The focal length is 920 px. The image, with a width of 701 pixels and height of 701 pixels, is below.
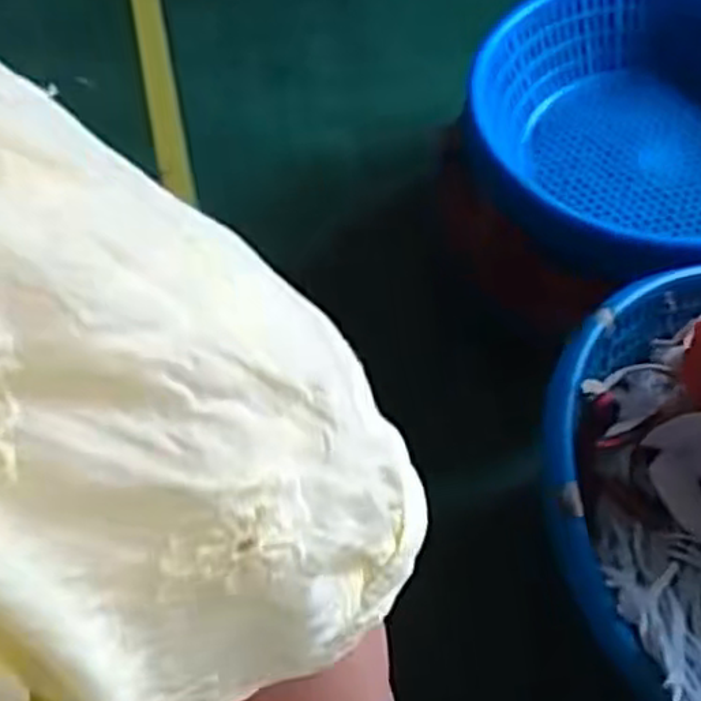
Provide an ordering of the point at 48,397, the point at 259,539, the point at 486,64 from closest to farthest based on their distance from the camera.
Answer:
the point at 48,397 < the point at 259,539 < the point at 486,64

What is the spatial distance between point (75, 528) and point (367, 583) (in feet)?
0.393

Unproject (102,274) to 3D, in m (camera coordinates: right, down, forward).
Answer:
(-0.033, -0.010, 0.132)

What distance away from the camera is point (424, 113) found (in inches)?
59.93

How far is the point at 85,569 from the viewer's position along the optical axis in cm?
15.6

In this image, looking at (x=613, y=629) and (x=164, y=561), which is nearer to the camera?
(x=164, y=561)

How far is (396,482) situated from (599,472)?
2.447ft

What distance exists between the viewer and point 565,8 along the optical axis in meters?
1.374

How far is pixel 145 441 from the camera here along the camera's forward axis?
0.148 metres

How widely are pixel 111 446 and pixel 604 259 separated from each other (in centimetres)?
108.4

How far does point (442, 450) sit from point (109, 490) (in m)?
1.207

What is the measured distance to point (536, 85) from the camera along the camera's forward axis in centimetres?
139.6

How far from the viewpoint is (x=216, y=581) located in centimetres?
18.4

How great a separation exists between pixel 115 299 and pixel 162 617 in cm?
7.6

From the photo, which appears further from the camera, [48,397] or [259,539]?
[259,539]

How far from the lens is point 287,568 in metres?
0.192

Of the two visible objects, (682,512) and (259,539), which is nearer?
(259,539)

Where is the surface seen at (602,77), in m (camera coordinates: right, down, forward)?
(0.399, -0.429, 1.433)

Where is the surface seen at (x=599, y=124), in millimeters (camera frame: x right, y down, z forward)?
(397, -356, 1437)

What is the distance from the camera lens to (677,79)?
1.428 metres

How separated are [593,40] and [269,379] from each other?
1389 mm

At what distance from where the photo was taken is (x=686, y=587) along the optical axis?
2.756ft

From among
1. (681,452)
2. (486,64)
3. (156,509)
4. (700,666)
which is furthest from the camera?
(486,64)
